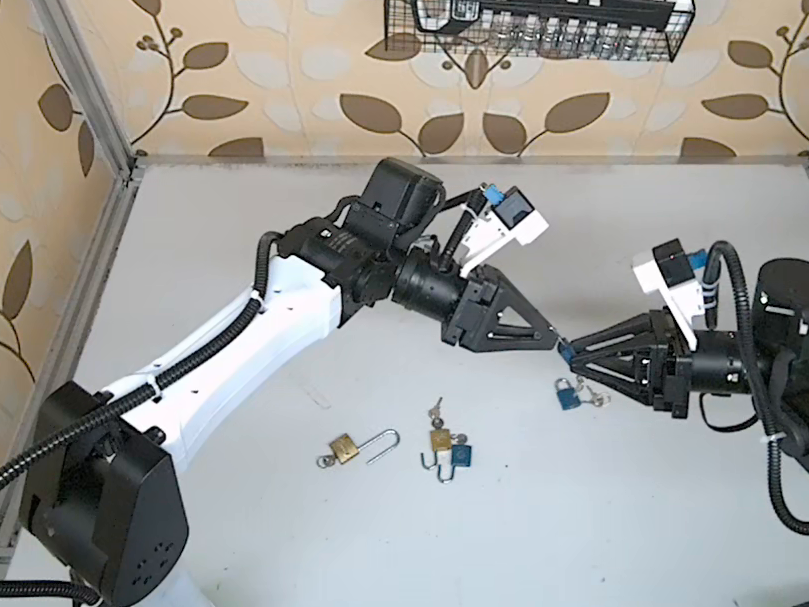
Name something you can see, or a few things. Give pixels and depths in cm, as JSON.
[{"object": "blue padlock", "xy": [566, 398], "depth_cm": 95.3}, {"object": "brass padlock with keys", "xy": [440, 438], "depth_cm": 91.5}, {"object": "long-shackle brass padlock", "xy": [343, 448], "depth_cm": 91.0}]
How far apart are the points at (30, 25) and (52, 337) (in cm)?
44.4
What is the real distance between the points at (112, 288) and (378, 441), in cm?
47.4
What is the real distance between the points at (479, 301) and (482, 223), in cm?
7.2
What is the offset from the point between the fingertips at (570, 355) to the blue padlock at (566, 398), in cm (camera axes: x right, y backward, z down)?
4.4, -25.7, 9.7
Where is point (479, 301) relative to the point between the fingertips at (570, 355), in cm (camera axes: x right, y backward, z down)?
-8.9, 4.6, -5.5
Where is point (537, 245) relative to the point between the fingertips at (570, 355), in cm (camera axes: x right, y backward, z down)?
-3.6, 3.5, -10.5
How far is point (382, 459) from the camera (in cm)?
90.9
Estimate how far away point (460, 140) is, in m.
1.243
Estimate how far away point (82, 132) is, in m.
1.155
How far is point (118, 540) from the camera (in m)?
0.440
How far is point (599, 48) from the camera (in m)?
0.904
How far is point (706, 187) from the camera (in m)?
1.190
